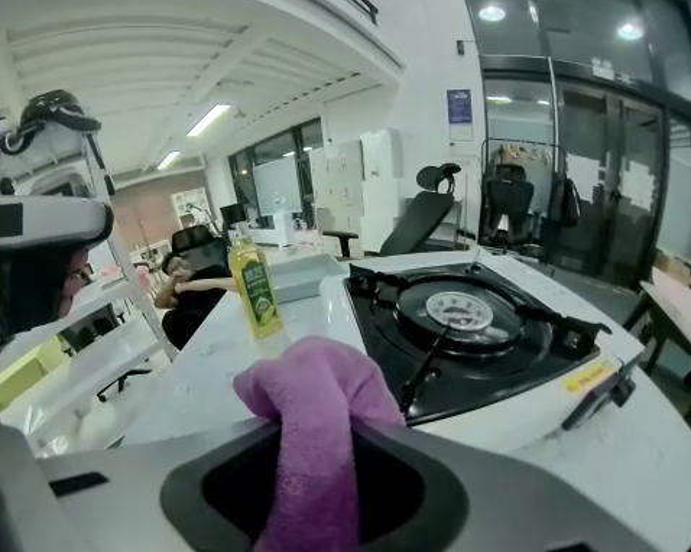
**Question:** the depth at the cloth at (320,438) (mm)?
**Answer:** 65

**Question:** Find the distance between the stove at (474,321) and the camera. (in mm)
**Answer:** 199

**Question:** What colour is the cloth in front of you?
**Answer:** Purple

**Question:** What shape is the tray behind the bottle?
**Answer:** The tray is rectangular.

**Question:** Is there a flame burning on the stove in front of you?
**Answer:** No, there isn't.

